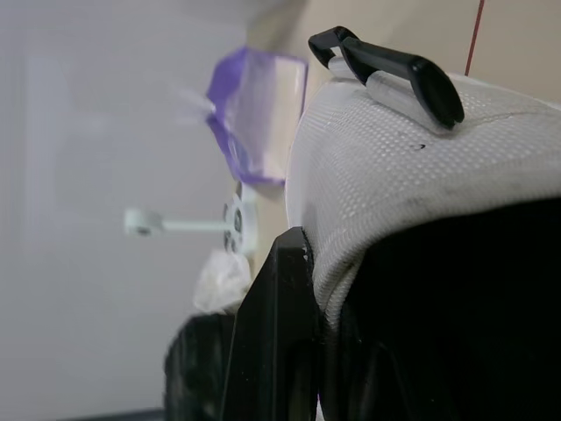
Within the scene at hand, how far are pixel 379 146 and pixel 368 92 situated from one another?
2.5 cm

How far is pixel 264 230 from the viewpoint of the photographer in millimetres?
407

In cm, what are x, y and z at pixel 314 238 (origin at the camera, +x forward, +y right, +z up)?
(7.3, 0.7, -0.5)

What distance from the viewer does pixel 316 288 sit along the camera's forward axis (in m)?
0.062

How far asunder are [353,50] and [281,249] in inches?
1.94

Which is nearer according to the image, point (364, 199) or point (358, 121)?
point (364, 199)

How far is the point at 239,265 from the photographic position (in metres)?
0.406

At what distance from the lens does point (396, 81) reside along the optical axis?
0.071m

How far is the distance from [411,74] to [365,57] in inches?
0.71

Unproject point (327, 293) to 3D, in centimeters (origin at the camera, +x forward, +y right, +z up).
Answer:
(6.2, 0.8, -1.4)

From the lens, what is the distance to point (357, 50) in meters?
0.078

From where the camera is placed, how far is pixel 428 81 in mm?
59

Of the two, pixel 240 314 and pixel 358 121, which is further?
pixel 358 121

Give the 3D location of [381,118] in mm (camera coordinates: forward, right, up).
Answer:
(75, 22, 20)

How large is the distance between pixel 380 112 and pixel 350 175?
0.019 meters

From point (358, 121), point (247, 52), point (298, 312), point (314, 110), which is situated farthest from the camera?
point (247, 52)

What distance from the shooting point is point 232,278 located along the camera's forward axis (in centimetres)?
39.5

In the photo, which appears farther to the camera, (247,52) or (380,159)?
(247,52)

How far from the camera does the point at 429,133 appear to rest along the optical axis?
0.206 feet

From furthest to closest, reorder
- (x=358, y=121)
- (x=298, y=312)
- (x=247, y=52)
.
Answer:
(x=247, y=52), (x=358, y=121), (x=298, y=312)

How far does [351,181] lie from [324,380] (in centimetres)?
3.7

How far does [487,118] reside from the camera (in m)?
0.063
